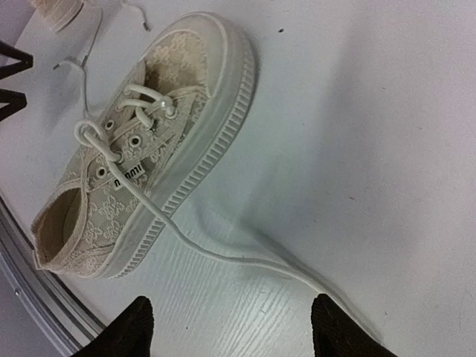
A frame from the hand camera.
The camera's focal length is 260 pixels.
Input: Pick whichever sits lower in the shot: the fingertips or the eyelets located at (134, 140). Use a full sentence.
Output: In the shot, the fingertips appear lower than the eyelets located at (134, 140).
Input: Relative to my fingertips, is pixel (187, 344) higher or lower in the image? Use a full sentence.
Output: In the image, pixel (187, 344) appears lower than the fingertips.
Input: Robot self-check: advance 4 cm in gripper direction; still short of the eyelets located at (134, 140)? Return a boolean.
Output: True
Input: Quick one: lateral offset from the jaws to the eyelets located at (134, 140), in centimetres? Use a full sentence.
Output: For the fingers to line up with the eyelets located at (134, 140), the hand should shift 7.0 cm left.
